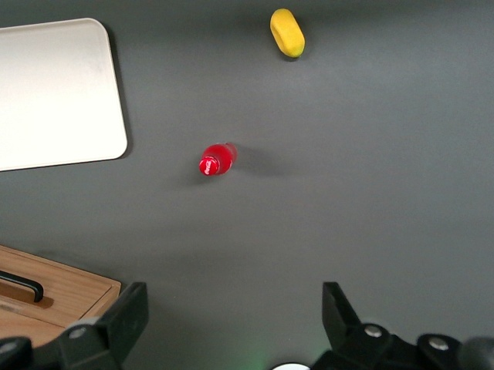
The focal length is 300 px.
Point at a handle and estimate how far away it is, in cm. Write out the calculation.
Location: (36, 287)
Edge pixels: (7, 272), (42, 296)
Size in the image = sqrt((42 - 7)**2 + (296 - 272)**2) = 42 px
True size ~ 8.1 cm
Depth = focal length * true size / size in the image = 300 * 8.1 / 42 = 57.9 cm
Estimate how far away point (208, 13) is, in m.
0.56
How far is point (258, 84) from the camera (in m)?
0.59
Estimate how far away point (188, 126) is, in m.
0.60
